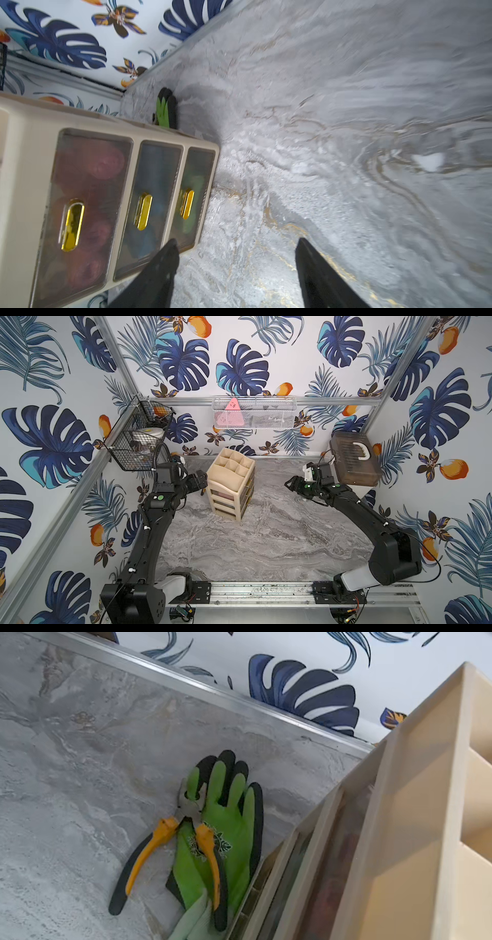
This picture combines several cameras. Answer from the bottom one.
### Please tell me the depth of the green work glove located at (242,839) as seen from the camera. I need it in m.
approx. 0.412m

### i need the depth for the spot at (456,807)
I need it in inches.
approx. 5.3in

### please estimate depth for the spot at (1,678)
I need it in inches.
approx. 16.6in

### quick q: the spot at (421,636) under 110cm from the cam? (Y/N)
Y

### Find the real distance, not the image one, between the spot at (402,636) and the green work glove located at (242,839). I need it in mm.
approx. 323mm

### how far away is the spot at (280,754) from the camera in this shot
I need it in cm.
approx. 51.9cm

